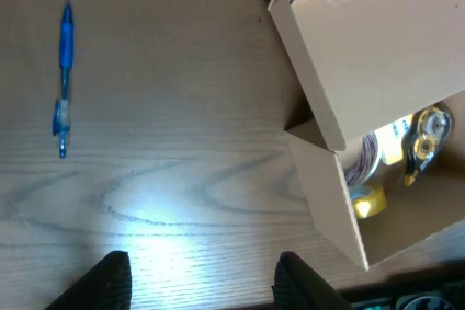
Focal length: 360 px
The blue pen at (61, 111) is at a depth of 0.34 meters.
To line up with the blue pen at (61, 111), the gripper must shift left.
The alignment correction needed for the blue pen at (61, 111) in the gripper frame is 0.13 meters to the left and 0.05 meters down.
